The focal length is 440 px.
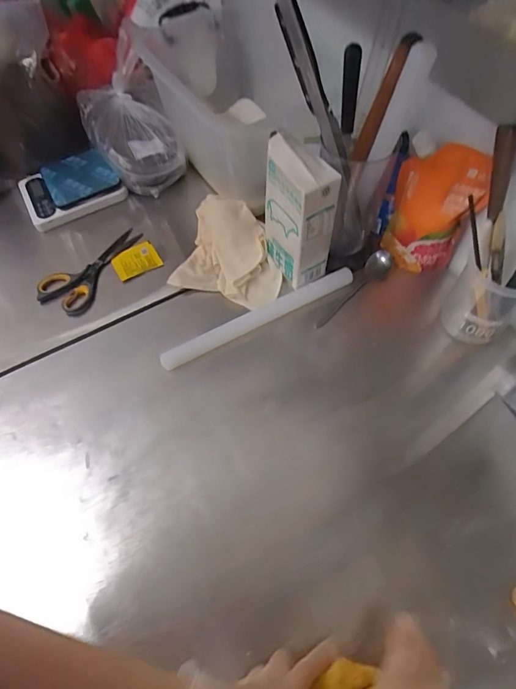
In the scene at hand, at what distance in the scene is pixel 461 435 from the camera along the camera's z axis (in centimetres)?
90.8

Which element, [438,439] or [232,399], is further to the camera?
[438,439]

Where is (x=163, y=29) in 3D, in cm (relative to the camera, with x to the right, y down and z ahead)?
(-16.9, -56.2, 78.0)

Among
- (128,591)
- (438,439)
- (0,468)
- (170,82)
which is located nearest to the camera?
(128,591)

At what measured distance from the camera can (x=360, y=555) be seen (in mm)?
836

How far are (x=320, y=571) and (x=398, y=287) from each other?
21.57 inches

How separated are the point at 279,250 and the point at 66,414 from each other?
1.289 ft

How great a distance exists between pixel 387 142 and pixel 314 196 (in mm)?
107

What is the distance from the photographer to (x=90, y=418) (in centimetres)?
60.1

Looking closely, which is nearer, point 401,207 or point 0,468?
point 0,468

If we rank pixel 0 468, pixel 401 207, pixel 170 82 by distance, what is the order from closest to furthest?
pixel 0 468 < pixel 401 207 < pixel 170 82

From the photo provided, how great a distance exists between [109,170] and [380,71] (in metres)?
0.496

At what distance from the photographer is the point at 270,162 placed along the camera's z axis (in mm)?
575

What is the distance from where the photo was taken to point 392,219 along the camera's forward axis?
2.242ft

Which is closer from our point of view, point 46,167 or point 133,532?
point 133,532

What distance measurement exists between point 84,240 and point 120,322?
289 millimetres

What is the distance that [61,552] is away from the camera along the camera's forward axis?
0.520 m

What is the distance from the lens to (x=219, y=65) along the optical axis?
0.858 metres

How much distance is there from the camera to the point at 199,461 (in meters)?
0.563

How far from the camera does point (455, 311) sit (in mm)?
637

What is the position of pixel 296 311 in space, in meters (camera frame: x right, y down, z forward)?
(0.060, -0.051, 0.687)

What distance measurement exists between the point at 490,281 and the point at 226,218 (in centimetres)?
40.6

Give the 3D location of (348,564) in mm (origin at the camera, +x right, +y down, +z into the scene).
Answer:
(173, 418, 831)
